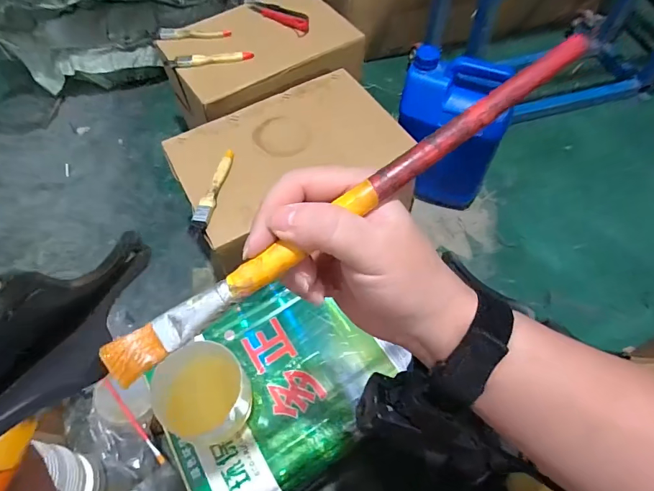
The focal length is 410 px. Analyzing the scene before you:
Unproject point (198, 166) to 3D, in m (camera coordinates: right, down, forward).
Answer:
(-0.201, -0.123, 0.635)

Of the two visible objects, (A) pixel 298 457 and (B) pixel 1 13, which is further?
(B) pixel 1 13

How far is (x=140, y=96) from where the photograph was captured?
1.080 meters

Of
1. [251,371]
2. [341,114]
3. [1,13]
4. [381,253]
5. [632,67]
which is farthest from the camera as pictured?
[632,67]

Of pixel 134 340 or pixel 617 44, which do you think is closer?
pixel 134 340

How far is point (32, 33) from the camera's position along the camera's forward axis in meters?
1.025

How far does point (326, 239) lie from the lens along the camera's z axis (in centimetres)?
18.2

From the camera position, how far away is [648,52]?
3.164ft

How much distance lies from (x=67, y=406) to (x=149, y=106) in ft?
2.428

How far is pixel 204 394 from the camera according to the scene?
491 millimetres

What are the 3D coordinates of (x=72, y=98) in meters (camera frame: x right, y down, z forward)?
(-0.691, -0.399, 1.093)

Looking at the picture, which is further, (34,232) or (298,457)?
(34,232)

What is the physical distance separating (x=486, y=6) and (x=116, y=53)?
2.865 feet

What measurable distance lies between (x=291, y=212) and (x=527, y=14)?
1228 millimetres

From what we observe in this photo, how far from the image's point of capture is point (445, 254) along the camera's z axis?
0.802m

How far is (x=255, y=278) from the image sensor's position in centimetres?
19.5

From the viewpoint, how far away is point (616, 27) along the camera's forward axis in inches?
40.24

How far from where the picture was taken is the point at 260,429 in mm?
453

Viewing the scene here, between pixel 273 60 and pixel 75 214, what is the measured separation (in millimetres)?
554

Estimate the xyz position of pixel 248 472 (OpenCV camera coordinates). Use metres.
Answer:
(-0.083, 0.240, 0.430)

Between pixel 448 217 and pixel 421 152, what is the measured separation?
0.717 m

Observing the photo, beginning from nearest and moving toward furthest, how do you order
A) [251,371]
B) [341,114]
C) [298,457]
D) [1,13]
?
1. [298,457]
2. [251,371]
3. [341,114]
4. [1,13]

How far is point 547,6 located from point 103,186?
1259mm
